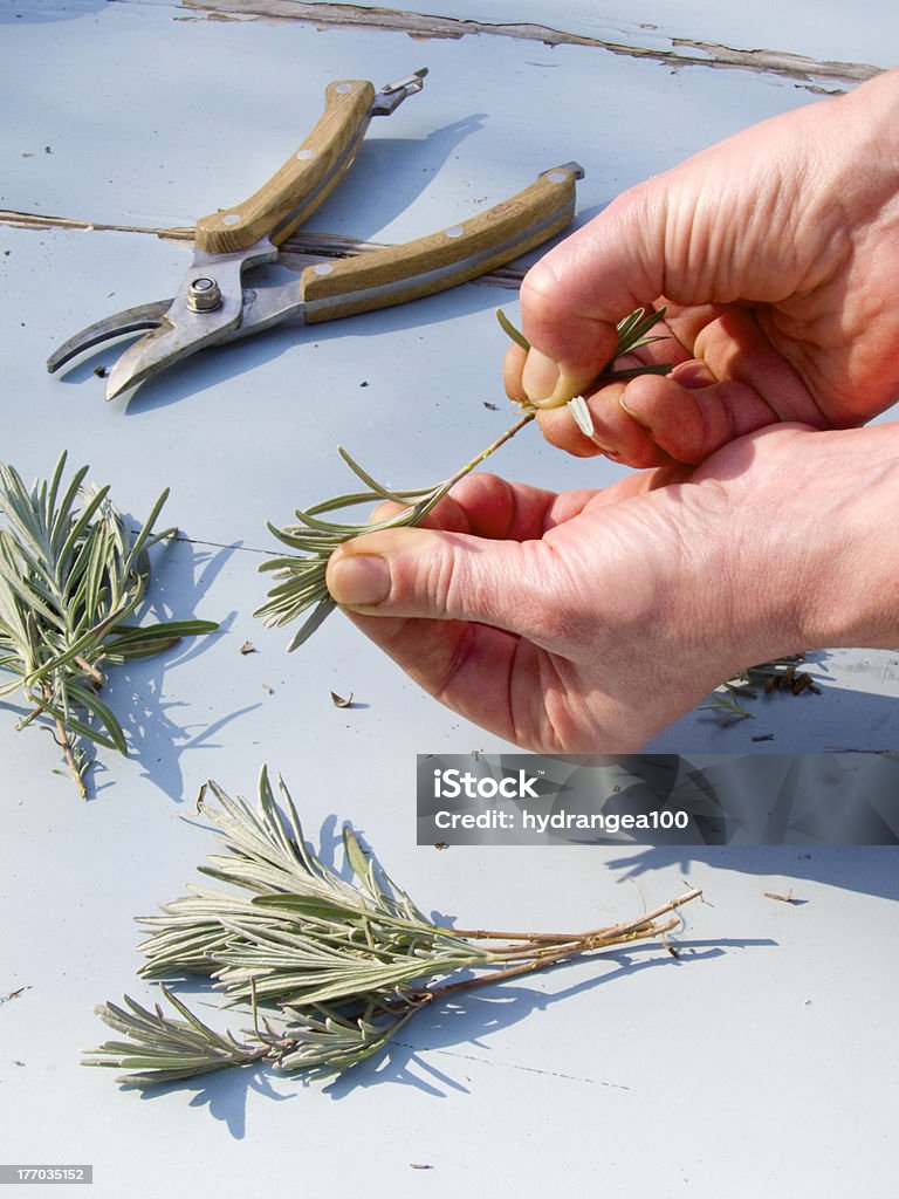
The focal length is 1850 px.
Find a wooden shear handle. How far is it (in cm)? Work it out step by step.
Position in the image: (443, 252)
Opposite edges: (303, 309), (575, 197)
Apparent span = sqrt((575 - 303)^2 + (309 - 197)^2) = 294 px
Real span ≈ 10.0 cm
Distance from the camera = focal length * real span / apparent span = 1850 * 10.0 / 294 = 62.9 cm
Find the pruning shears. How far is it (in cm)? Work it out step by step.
Position in the image: (331, 281)
Opposite edges: (47, 360), (571, 162)
Apparent span = sqrt((571 - 47)^2 + (360 - 162)^2) = 560 px
Real span ≈ 19.1 cm
Distance from the camera = focal length * real span / apparent span = 1850 * 19.1 / 560 = 63.1 cm
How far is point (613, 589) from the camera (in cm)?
46.6
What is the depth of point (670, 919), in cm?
48.0
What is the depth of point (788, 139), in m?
0.474
